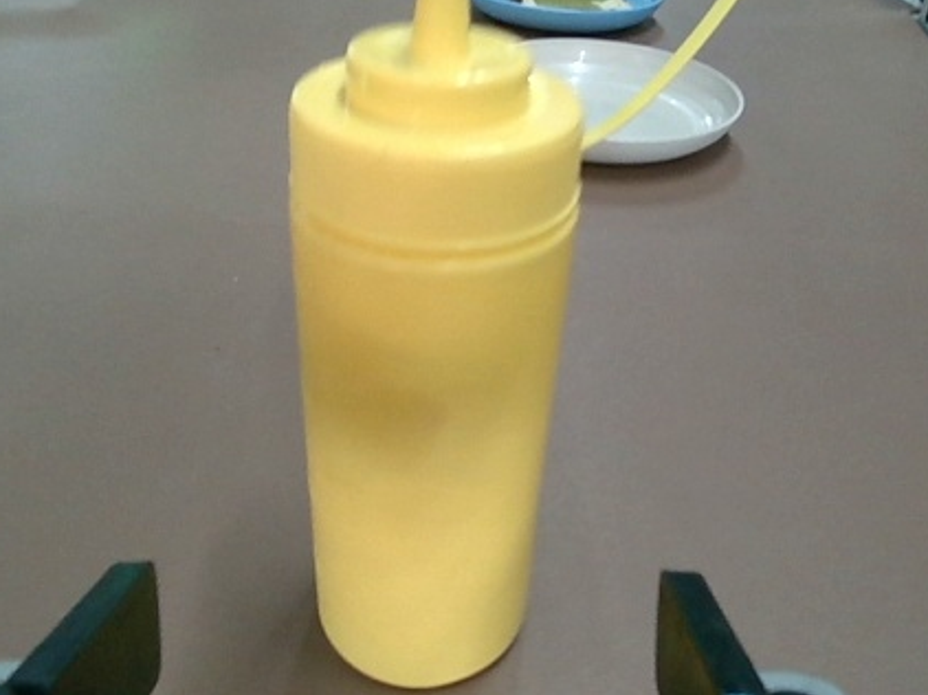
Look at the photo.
Fingertips: closer than 1.7 cm to the upright yellow squeeze bottle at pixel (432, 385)? (Y/N)
N

